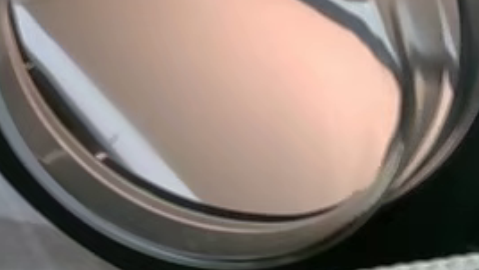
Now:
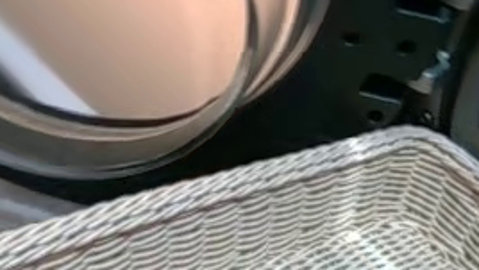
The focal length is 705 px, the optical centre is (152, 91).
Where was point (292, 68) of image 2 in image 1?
[438, 169]
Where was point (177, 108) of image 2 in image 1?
[313, 204]
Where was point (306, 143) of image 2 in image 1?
[456, 251]
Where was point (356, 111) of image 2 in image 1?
out of view
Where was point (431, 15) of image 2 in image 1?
out of view
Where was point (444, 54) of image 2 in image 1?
out of view
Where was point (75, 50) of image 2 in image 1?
[212, 133]
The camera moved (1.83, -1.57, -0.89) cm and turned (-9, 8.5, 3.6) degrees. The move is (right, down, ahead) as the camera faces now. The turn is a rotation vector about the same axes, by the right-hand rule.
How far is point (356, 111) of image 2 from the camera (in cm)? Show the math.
In image 1: out of view, so can't triangulate
Estimated depth ≈ 44.5 cm
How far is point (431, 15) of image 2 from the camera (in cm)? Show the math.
In image 1: out of view, so can't triangulate
Estimated depth ≈ 39.5 cm
